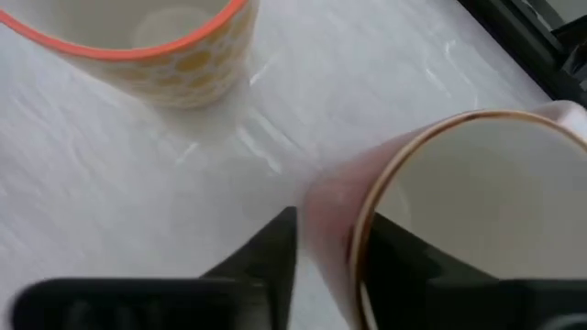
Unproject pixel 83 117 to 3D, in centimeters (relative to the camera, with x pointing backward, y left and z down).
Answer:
(-16.9, 12.2, -2.8)

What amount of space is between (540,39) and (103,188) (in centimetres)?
31.0

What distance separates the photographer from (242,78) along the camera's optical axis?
185 millimetres

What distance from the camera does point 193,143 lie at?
0.179 m

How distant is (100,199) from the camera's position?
16.9 cm

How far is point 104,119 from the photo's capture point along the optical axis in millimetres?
171

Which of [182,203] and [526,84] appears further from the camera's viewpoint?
[526,84]

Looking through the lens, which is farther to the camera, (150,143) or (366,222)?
(150,143)

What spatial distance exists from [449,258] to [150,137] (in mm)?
166

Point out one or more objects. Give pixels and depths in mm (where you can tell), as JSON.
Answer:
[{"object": "yellow-dotted mug", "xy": [175, 55], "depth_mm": 78}, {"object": "dark pink-red mug", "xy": [440, 196]}]

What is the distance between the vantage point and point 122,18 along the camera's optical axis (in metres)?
0.175

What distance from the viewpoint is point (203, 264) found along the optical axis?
0.580ft

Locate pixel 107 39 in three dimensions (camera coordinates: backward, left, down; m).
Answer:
(-0.173, 0.110, -0.075)

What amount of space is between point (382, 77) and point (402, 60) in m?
0.020

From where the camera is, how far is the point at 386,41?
0.202 m

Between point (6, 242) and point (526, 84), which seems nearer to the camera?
point (6, 242)

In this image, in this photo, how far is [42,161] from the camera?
16.5 centimetres

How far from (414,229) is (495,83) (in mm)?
127
